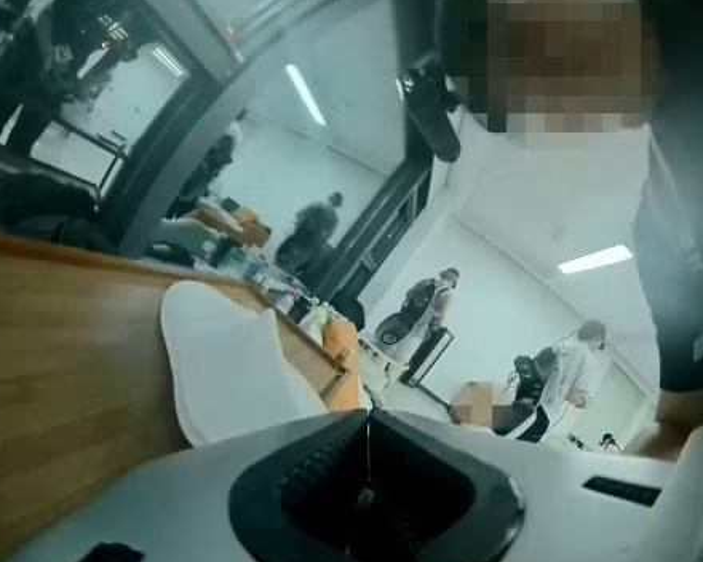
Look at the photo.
Input: Quick one: the spot at pixel x=377, y=253 or the spot at pixel x=491, y=138, which is farther out from the camera?
Output: the spot at pixel x=377, y=253
Input: How far from the camera would you say the spot at pixel x=492, y=190 is? Report lengths in feet.
Output: 9.3ft
Input: Is the spot at pixel x=294, y=476 nearer to the camera than the spot at pixel x=454, y=315, or the other way round?
Output: the spot at pixel x=294, y=476
